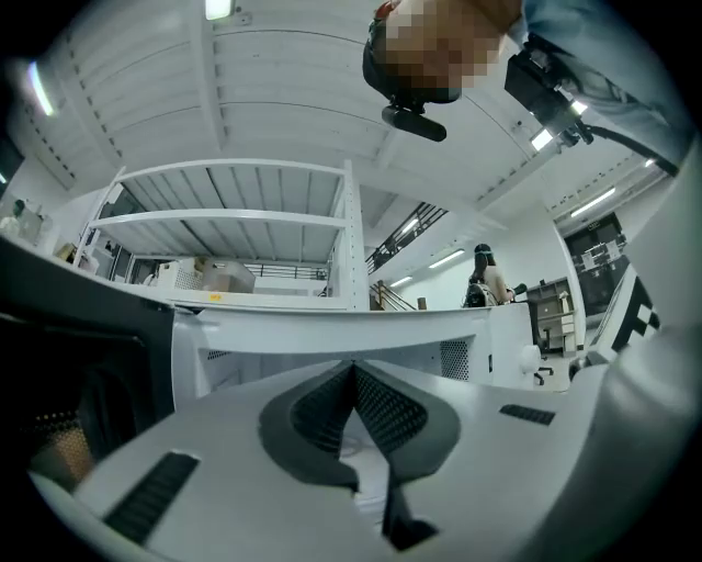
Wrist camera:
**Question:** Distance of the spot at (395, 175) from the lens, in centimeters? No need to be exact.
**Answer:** Close to 186 cm.

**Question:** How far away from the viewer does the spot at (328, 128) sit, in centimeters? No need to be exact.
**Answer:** Looks like 141 cm.

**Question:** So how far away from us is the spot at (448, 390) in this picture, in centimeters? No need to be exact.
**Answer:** Somewhere near 6 cm.

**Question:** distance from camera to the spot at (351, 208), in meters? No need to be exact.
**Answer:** 0.87 m, roughly.

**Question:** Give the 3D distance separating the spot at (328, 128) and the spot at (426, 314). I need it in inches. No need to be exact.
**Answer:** Straight line: 84 in.

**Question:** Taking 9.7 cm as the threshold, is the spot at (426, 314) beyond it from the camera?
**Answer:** yes

